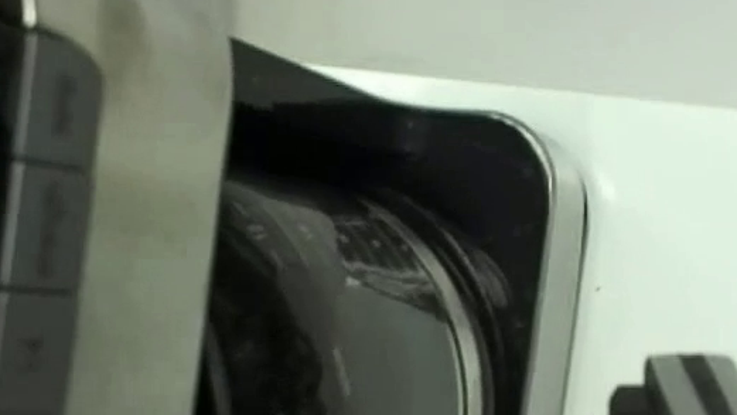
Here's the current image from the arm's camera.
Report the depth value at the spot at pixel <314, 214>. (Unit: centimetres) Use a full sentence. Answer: In this image, the depth of the spot at pixel <314, 214> is roughly 31.6 cm.
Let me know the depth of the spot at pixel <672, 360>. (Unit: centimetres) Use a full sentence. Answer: By my estimate, the spot at pixel <672, 360> is 16.0 cm from the camera.
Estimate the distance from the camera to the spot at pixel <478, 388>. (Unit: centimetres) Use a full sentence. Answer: From the viewpoint of this photo, the spot at pixel <478, 388> is 32.5 cm away.
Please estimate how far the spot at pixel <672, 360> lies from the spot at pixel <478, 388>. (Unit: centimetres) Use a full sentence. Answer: The estimated distance from the spot at pixel <478, 388> to the spot at pixel <672, 360> is 16.9 cm.
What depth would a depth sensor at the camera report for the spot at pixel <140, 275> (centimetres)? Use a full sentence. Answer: The photo places the spot at pixel <140, 275> at a depth of 15.9 cm.
